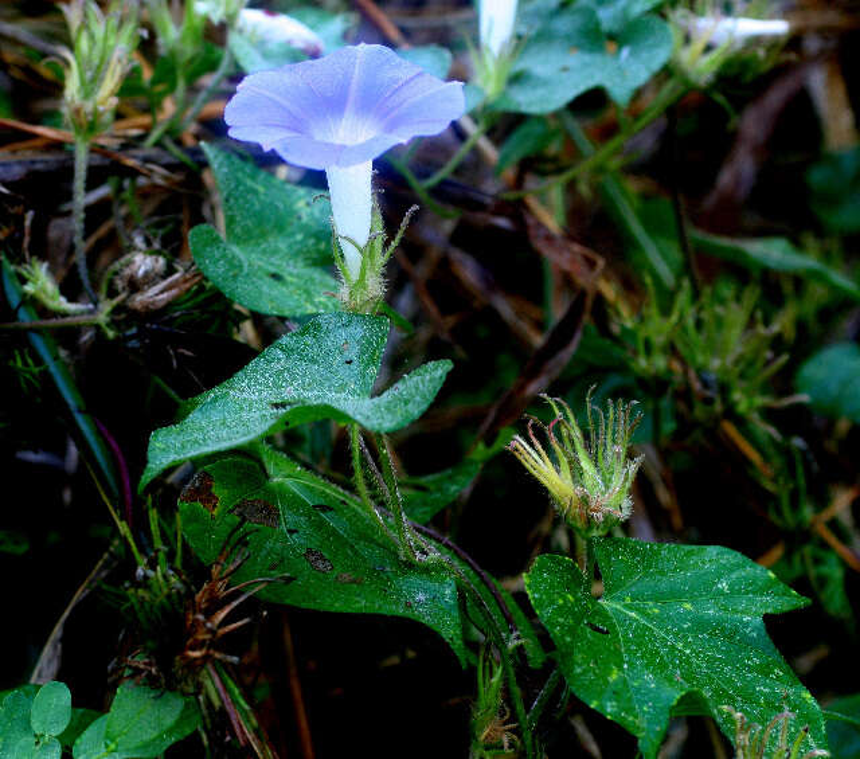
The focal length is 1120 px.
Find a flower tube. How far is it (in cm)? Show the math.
Position in the image: (343, 125)
Edge pixels: (230, 133), (464, 109)
Size in pixels = √((464 - 230)² + (133 - 109)²) = 235 px
Physical size ≈ 3.5 cm
Distance from the camera = focal length · physical size / size in pixels = 1120 · 3.5 / 235 = 16.7 cm
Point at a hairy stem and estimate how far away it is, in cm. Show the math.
Position in the image: (81, 212)
Edge pixels: (78, 135), (94, 305)
Size in pixels = √((94 - 78)² + (305 - 135)²) = 171 px
Physical size ≈ 3.1 cm
Distance from the camera = focal length · physical size / size in pixels = 1120 · 3.1 / 171 = 20.3 cm
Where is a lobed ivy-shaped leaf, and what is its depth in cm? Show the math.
Position in the image: (301, 391)
Edge pixels: (151, 439), (449, 362)
Size in pixels = √((449 - 151)² + (439 - 362)²) = 308 px
Physical size ≈ 4.3 cm
Distance from the camera = focal length · physical size / size in pixels = 1120 · 4.3 / 308 = 15.6 cm
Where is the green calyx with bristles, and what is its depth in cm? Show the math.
Position in the image: (585, 464)
Edge pixels: (562, 400), (605, 533)
Size in pixels = √((605 - 562)² + (533 - 400)²) = 140 px
Physical size ≈ 2.0 cm
Distance from the camera = focal length · physical size / size in pixels = 1120 · 2.0 / 140 = 16.0 cm
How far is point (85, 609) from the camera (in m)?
0.186
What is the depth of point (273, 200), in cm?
21.3
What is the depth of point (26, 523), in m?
0.197
